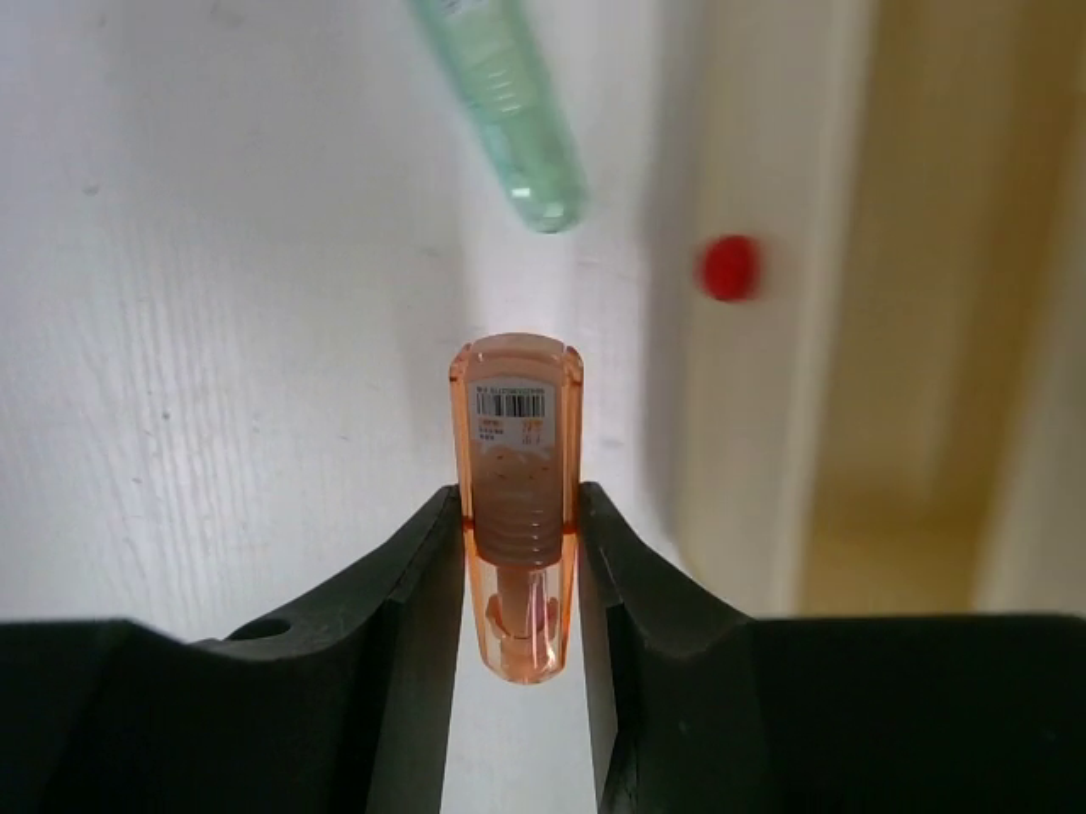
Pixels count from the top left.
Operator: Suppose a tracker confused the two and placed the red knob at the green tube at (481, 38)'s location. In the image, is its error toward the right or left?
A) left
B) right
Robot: A
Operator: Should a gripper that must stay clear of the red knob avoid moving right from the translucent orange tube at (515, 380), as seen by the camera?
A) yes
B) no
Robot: A
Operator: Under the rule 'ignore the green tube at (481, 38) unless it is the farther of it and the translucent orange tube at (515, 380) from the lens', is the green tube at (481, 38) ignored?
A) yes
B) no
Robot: B
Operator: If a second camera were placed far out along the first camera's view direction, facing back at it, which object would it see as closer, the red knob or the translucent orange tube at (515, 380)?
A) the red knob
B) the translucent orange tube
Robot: A
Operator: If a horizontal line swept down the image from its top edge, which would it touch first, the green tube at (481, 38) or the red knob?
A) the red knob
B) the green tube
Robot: B
